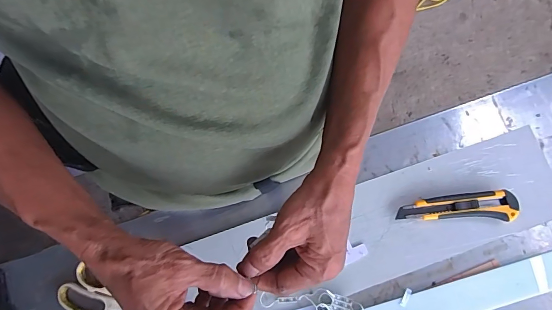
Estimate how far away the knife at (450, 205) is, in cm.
49.8
